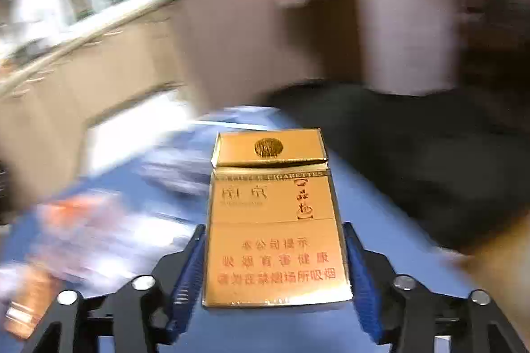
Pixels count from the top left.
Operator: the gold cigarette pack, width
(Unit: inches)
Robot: About 2.1 inches, judging by the image.
